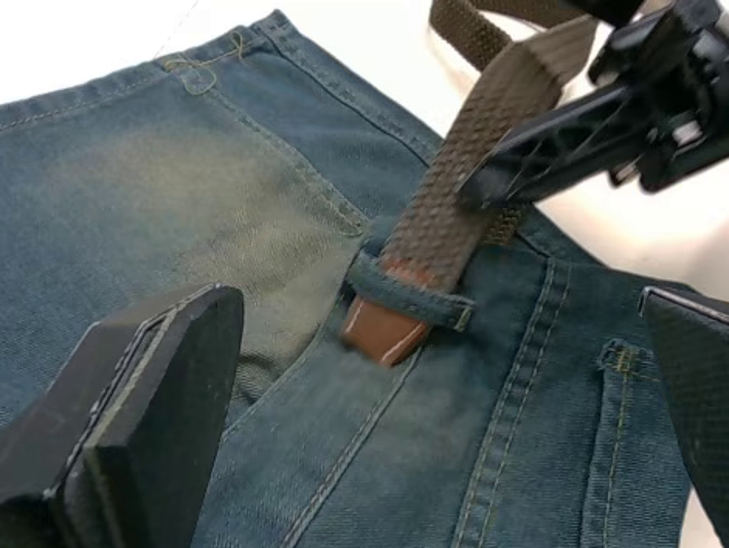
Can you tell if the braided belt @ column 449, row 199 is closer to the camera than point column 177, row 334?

Nope.

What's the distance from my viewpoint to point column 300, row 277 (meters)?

0.275

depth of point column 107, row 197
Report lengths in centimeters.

27.7

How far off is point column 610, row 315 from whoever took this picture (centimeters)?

27.3

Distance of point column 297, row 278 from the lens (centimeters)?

27.4

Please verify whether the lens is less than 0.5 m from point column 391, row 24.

Yep.

